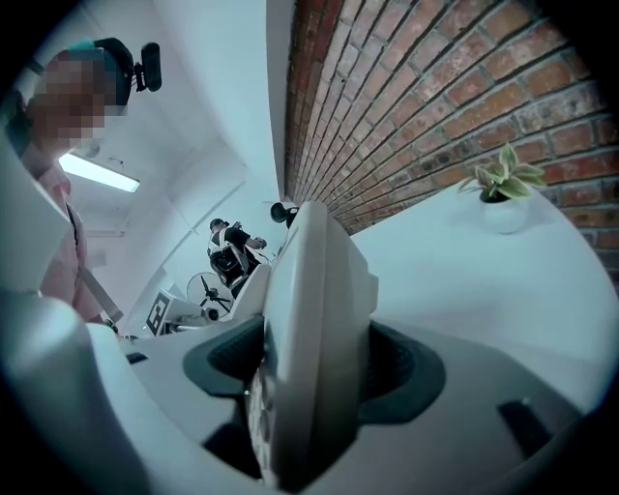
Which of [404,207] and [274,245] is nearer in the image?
[404,207]

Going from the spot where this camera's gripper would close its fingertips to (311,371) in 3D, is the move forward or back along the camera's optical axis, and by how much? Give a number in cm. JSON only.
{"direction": "back", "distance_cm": 5.9}

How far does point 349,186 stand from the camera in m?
0.780

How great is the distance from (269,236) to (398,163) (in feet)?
6.983

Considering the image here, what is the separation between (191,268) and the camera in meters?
2.176

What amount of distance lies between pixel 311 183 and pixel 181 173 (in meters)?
2.671

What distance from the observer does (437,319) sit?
0.388 feet

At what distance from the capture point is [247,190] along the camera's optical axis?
2251mm

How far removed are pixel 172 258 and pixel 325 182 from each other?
9.580 ft

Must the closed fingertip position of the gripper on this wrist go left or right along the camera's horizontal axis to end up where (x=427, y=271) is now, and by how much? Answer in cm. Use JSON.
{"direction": "right", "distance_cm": 16.8}

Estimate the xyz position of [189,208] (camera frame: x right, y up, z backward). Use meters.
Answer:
(-2.095, 0.684, -2.109)

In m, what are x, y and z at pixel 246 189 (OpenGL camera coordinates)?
(-1.042, 0.976, -2.247)

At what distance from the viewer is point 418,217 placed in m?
0.270

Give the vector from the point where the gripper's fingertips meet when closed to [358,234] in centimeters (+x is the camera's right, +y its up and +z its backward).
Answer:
(17.7, 9.7, -37.7)

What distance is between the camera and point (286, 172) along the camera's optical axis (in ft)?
4.679

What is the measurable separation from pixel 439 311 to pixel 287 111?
102.0 centimetres

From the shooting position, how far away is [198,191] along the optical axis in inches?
83.45

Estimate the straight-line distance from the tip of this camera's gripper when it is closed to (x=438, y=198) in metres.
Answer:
0.365

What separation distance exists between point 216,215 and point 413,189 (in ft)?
8.631

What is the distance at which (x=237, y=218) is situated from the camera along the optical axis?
2.252 metres

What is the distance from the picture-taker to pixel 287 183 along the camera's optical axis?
169.3 centimetres

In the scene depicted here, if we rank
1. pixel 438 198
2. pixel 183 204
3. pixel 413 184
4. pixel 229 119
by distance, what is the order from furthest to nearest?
pixel 183 204 > pixel 229 119 > pixel 413 184 > pixel 438 198

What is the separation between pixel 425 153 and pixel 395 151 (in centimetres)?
10.9

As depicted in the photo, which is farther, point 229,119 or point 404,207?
point 229,119

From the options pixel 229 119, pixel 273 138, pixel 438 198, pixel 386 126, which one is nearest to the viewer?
pixel 438 198

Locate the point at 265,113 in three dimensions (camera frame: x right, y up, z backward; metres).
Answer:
(-0.218, 0.679, -0.573)

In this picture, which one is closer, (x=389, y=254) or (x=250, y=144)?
(x=389, y=254)
